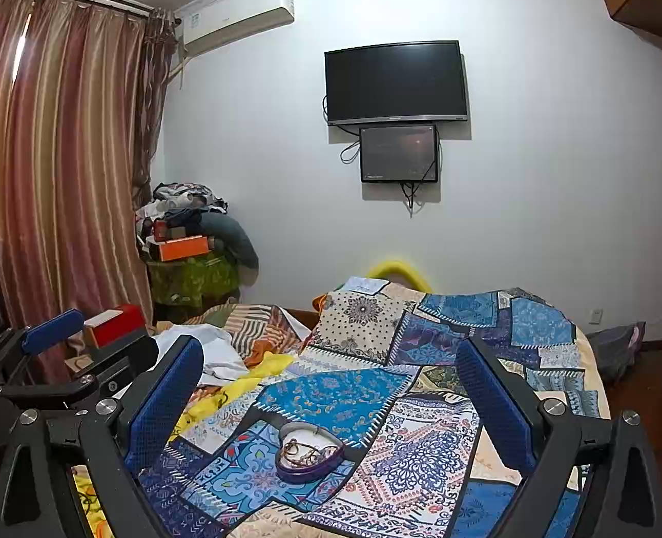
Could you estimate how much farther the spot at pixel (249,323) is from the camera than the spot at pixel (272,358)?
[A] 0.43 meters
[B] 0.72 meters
[A] 0.43 meters
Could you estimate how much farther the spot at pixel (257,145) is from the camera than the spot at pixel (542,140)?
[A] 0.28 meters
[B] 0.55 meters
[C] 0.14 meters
[B] 0.55 meters
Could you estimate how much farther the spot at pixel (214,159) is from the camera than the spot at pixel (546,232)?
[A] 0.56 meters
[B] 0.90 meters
[A] 0.56 meters
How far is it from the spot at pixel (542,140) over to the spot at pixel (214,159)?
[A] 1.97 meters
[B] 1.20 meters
[A] 1.97 meters
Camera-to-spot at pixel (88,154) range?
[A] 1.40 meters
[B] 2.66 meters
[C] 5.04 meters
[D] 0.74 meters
[A] 1.40 meters
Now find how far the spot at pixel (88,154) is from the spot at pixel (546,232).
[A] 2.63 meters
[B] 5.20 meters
[A] 2.63 meters
